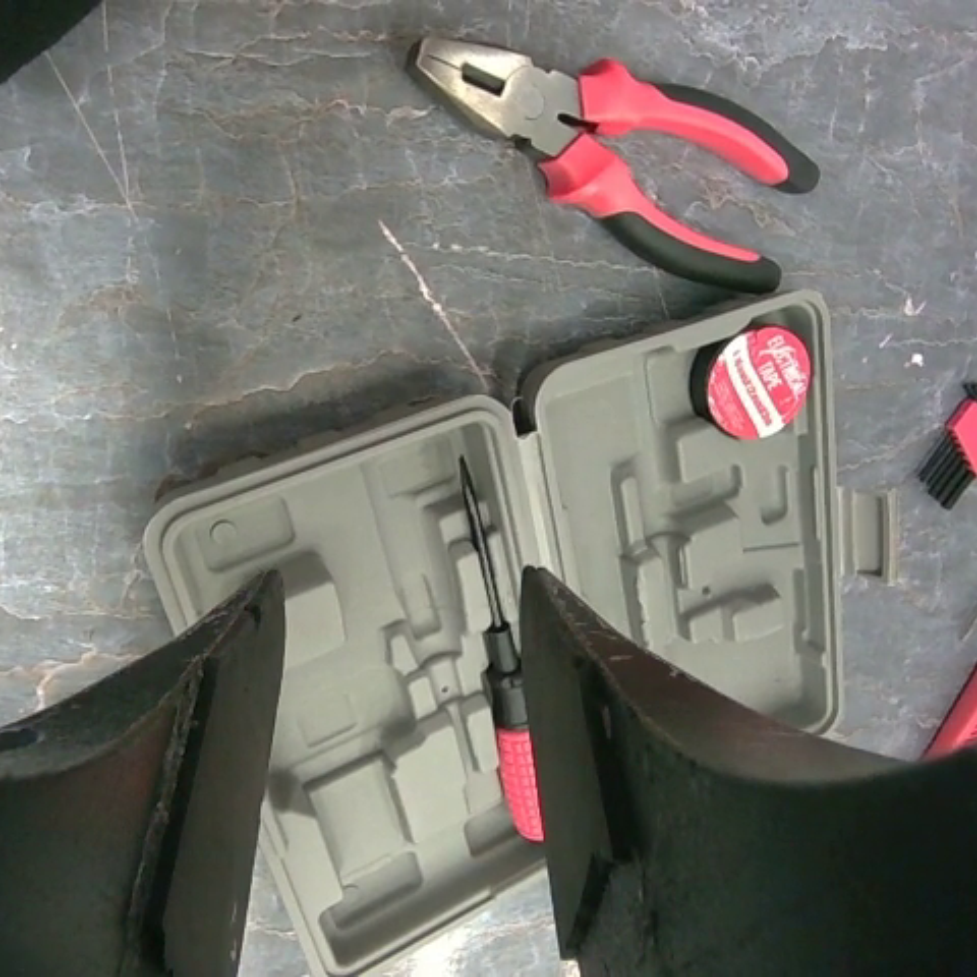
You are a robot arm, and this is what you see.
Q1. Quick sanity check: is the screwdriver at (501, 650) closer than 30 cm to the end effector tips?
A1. Yes

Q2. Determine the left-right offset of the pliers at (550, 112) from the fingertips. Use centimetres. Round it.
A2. 5 right

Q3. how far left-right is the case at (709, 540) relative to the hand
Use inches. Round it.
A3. 5 right

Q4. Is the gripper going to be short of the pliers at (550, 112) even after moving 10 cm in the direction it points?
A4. Yes

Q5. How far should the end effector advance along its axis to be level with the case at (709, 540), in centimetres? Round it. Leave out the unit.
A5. 11

